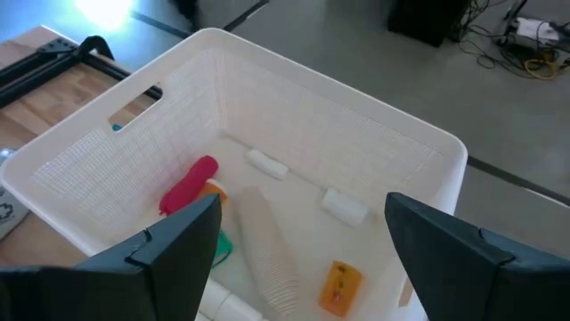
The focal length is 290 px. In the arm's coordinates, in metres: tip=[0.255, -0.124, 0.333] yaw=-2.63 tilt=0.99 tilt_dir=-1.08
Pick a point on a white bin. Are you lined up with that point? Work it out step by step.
White bin: pixel (92, 175)
Where the gripper would land if it went straight down: below the picture
Gap right in the picture ≈ -0.232 m
Gap up in the picture ≈ 0.135 m
Picture right, in the arm's axes = (cos(yaw), sin(yaw)) = (cos(-2.63), sin(-2.63)) = (-0.872, -0.490)
Picture up, in the arm's axes = (-sin(yaw), cos(yaw)) = (0.490, -0.872)
Move = gap right × picture right + gap up × picture up = -0.232 × (-0.872, -0.490) + 0.135 × (0.490, -0.872) = (0.268, -0.004) m
Target = tip + move = (0.255, -0.124) + (0.268, -0.004) = (0.523, -0.128) m
Distance to move = √(0.268² + (-0.004)²) = 0.268 m
Lined up (within 0.02 m)? 0.268 ≥ 0.02, so no
